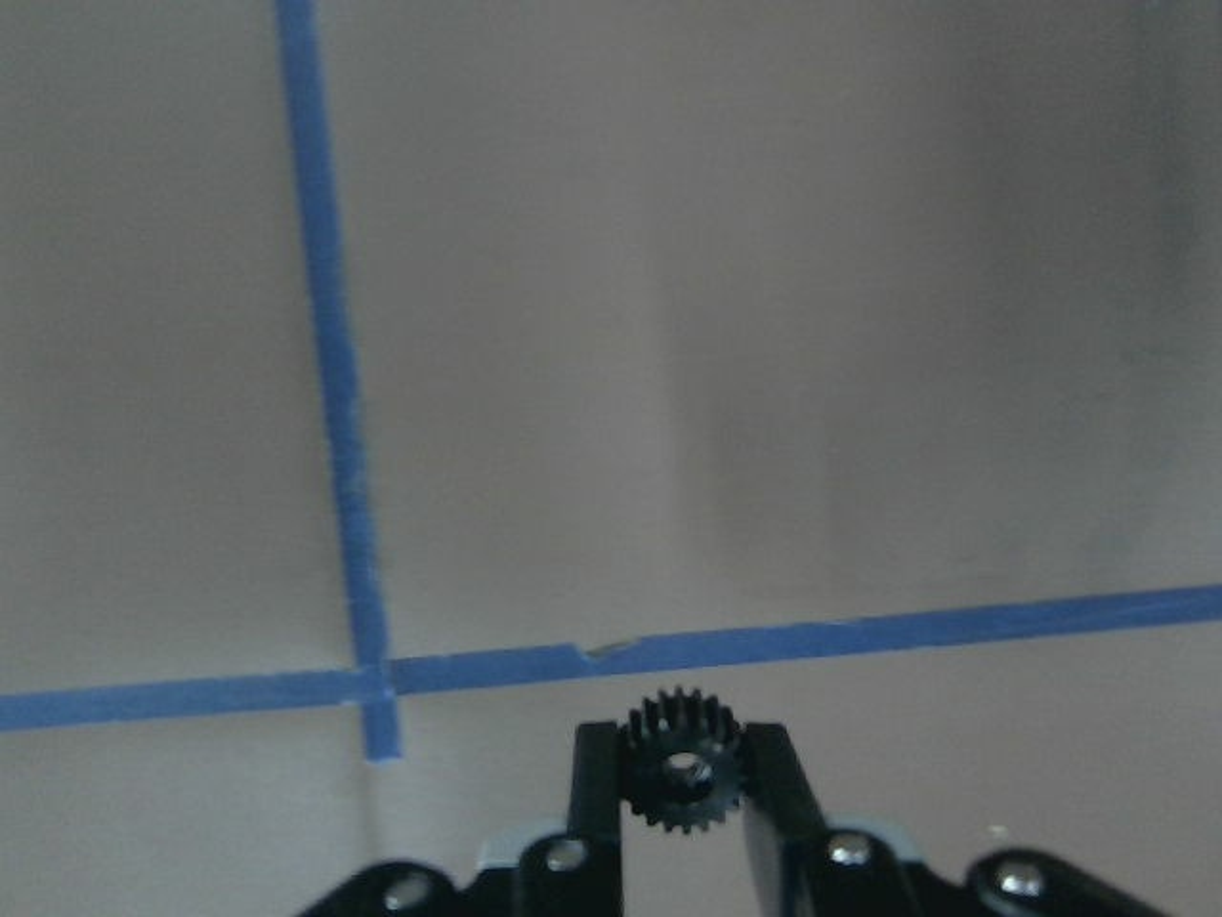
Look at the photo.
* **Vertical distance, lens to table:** 21.6 cm
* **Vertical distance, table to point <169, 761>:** 0.0 cm
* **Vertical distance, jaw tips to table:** 6.2 cm
